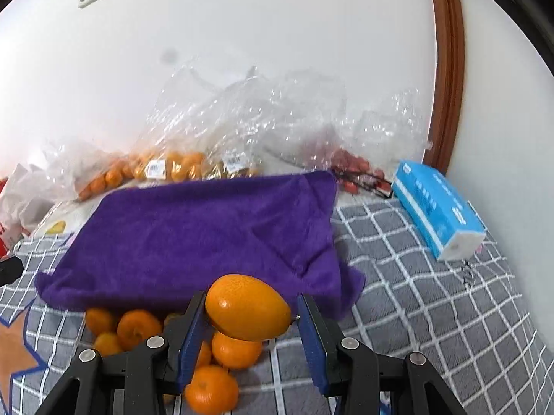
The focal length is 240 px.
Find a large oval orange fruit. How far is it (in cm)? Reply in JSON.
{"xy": [245, 308], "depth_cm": 10.1}
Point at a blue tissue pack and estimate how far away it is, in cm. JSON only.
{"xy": [449, 223], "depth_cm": 20.5}
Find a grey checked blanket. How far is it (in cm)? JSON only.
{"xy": [279, 411], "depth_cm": 14.5}
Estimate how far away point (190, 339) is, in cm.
8.0
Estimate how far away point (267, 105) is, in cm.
32.6
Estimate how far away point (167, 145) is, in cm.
41.2
